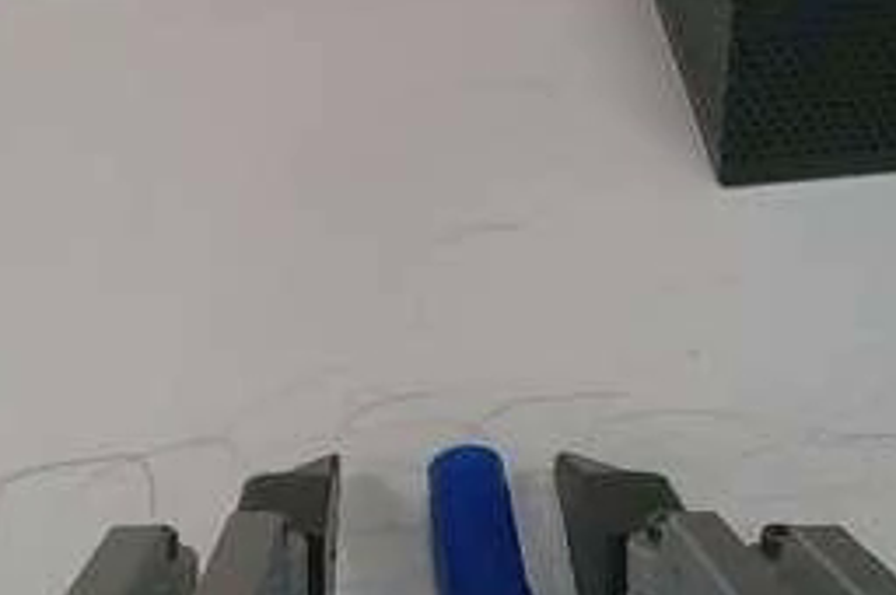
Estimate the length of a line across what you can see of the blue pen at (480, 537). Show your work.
True span ≈ 1.4 cm
Edges: (430, 544), (520, 533)
Apparent span = √((520 - 430)² + (544 - 533)²) = 91 px
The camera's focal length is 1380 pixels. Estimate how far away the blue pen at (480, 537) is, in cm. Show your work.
Depth = focal length · true span / apparent span = 1380 · 1.4 / 91 = 21.2 cm
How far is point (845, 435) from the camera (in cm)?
23.2
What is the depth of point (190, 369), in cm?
25.8
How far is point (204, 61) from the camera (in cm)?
33.1
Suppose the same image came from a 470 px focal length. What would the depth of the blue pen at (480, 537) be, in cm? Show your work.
Depth = focal length · true span / apparent span = 470 · 1.4 / 91 = 7.2 cm
